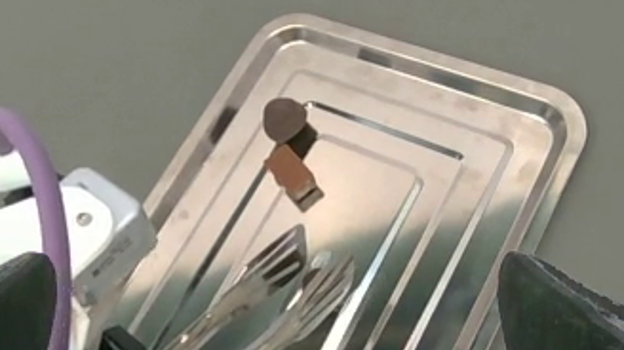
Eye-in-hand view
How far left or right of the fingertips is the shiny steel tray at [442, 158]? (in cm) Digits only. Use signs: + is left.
-10.5

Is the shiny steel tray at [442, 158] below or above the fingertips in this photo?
above

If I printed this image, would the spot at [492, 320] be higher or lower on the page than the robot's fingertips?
lower

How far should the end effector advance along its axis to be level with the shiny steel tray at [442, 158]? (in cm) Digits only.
24.5

